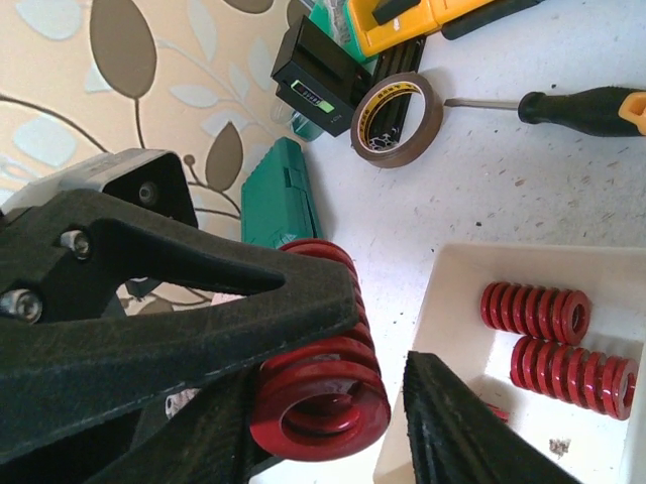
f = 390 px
How wide is the tape roll at (407, 83) from the gripper's point of view? [inches] 3.7 inches
How long would a straight line from the tape roll at (407, 83) to the screwdriver at (609, 111) be? [inches] 8.0 inches
Which is nearest the camera out of the screwdriver at (609, 111) and the spring at (593, 380)? The spring
